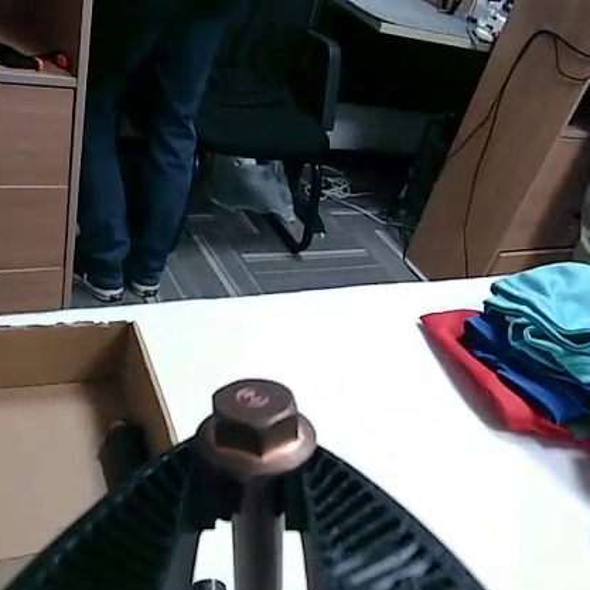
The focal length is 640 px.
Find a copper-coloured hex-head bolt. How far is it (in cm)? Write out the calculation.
Position in the image: (253, 435)
Opposite edges: (205, 454), (297, 409)
Size in pixels = sqrt((297 - 205)^2 + (454 - 409)^2) = 102 px
Physical size: about 1.9 cm
Distance from the camera = focal length * physical size / size in pixels = 640 * 1.9 / 102 = 11.9 cm
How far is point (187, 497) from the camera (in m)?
0.109
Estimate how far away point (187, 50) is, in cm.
131.8
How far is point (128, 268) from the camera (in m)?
1.703
